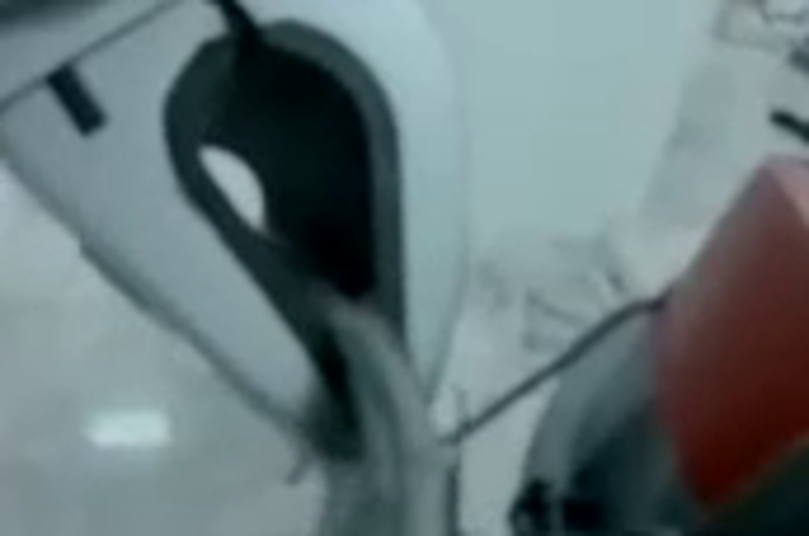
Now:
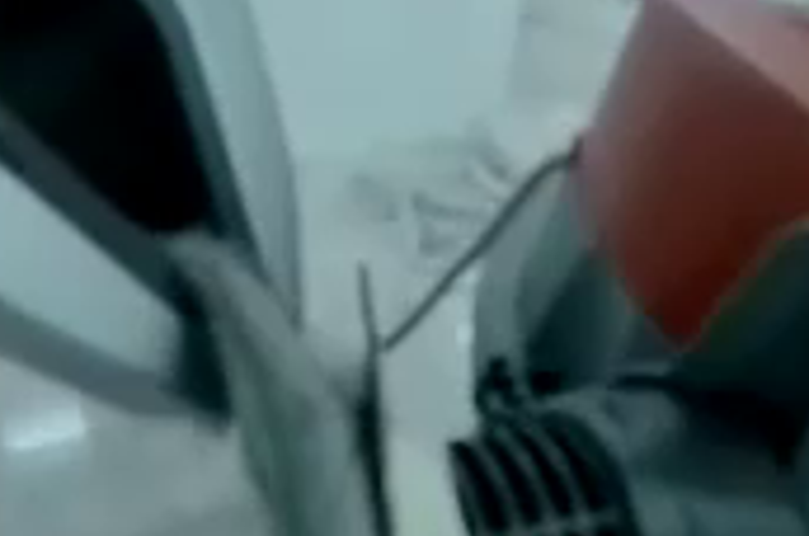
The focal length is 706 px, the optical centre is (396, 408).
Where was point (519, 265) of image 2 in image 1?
[587, 395]
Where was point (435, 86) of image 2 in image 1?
[573, 191]
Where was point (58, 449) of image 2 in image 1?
[133, 452]
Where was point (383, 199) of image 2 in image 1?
[498, 290]
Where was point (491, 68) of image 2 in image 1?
[631, 183]
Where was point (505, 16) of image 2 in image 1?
[655, 136]
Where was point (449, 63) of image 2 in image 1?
[591, 171]
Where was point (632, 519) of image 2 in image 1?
out of view
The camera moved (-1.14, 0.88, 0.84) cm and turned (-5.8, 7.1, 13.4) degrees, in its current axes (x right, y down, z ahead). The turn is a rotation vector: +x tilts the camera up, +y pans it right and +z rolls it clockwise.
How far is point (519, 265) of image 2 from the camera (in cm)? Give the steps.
Match in image 1: (587, 395)
Lens distortion: small
Without the rotation = (587, 395) rotated by (5.8, -7.1, -13.4) degrees = (482, 292)
Disparity in x = 482 − 519 = -37 px
Pixels from centre = 482 − 396 = 86 px
Depth = (focal length × move right − pixels from centre × move ahead) / disparity = (706 × (-1.14) − 86 × 0.84) / (-37) = (-804.84 − 72.24) / (-37) = -877.08 / (-37) = 23.7 cm
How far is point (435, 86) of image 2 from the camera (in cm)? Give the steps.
Match in image 1: (573, 191)
Lens distortion: too large to triangulate
Depth by eye ≈ 92.6 cm
